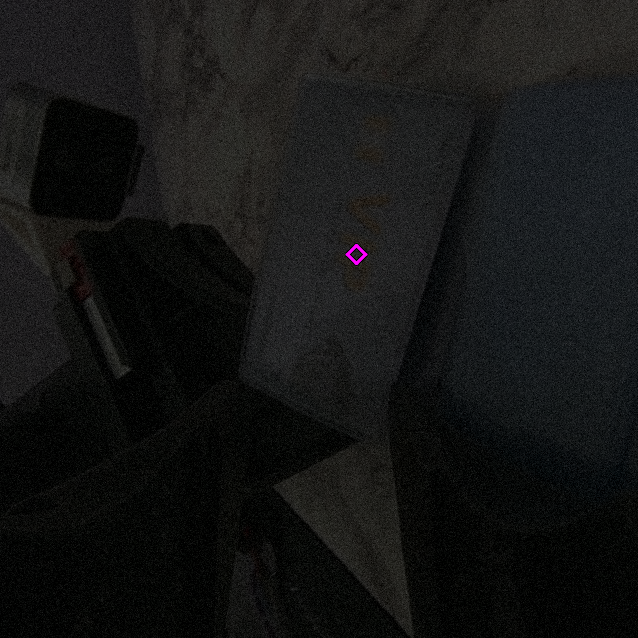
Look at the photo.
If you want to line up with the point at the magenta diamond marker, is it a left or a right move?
right
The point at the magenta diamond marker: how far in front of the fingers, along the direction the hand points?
approx. 2.8 cm
